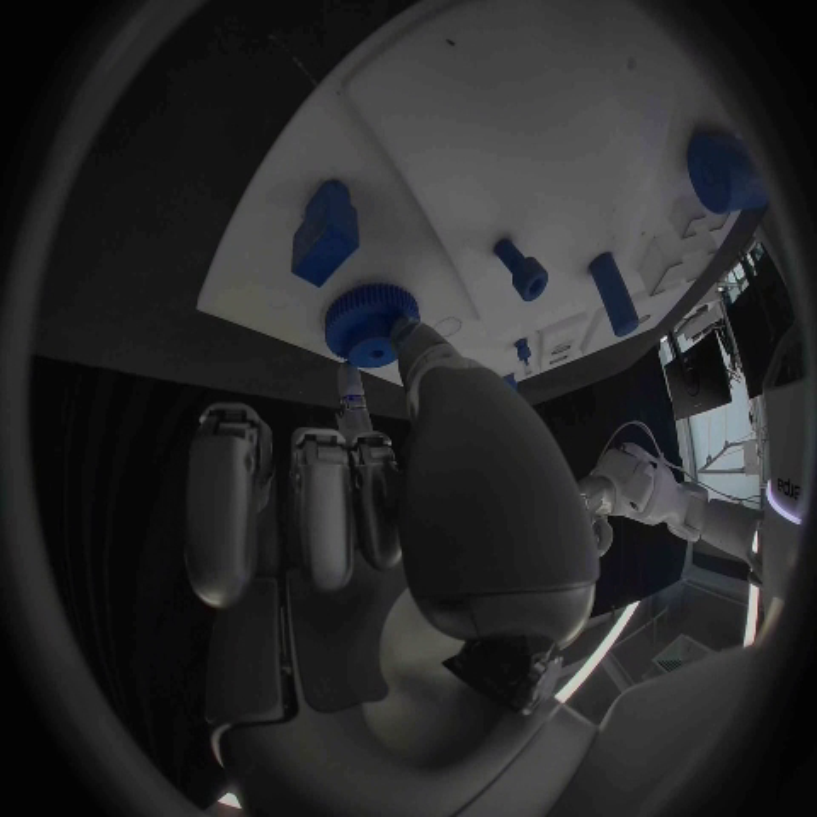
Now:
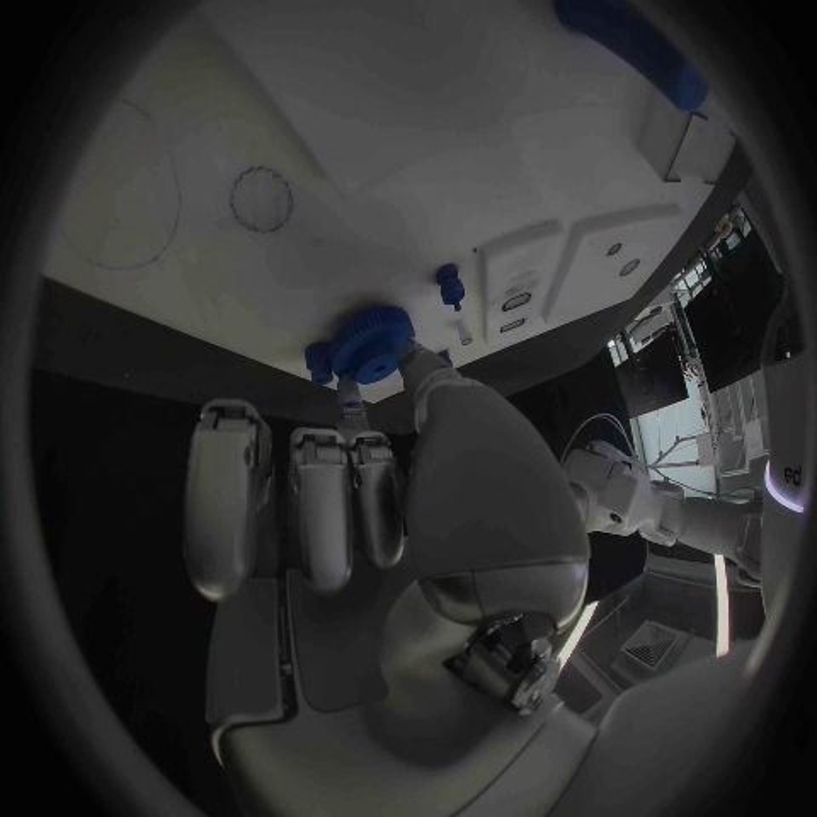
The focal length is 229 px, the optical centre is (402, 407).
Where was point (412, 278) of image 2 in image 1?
[502, 346]
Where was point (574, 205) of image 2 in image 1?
[596, 303]
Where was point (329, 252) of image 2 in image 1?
[467, 341]
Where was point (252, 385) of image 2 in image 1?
[384, 397]
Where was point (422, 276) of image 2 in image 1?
[508, 344]
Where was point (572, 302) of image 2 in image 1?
[601, 341]
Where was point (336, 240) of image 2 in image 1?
[472, 337]
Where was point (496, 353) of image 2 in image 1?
[547, 371]
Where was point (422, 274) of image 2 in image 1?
[508, 344]
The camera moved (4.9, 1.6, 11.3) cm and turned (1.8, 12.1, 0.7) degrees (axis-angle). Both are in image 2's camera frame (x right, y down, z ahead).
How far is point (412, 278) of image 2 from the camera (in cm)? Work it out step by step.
In image 1: (502, 346)
Lens distortion: too large to triangulate
Depth by eye ≈ 12.5 cm
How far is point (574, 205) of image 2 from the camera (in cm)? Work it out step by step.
In image 1: (596, 303)
Lens distortion: too large to triangulate
Depth by eye ≈ 8.7 cm
